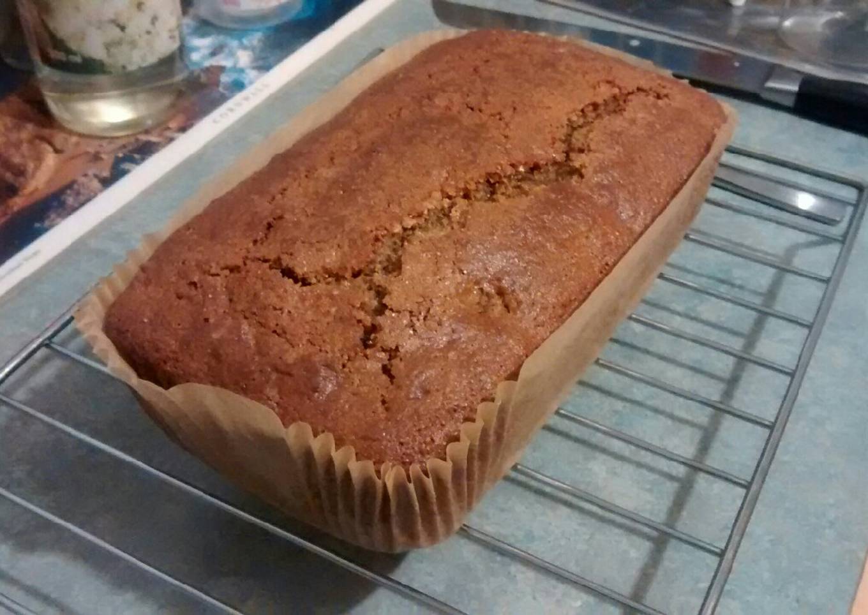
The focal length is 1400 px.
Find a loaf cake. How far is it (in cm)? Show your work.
Location: (417, 238)
Edges: (156, 381), (699, 91)
Apparent span = √((699 − 156)² + (381 − 91)²) = 616 px
Physical span ≈ 20.0 cm
Distance from the camera = focal length × physical span / apparent span = 1400 × 20.0 / 616 = 45.5 cm
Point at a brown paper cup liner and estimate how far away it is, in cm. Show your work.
Location: (341, 473)
Edges: (180, 441), (701, 202)
Apparent span = √((701 − 180)² + (441 − 202)²) = 573 px
Physical span ≈ 17.2 cm
Distance from the camera = focal length × physical span / apparent span = 1400 × 17.2 / 573 = 42.0 cm
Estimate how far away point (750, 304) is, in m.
0.52
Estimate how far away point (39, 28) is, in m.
0.57
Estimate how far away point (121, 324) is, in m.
0.44
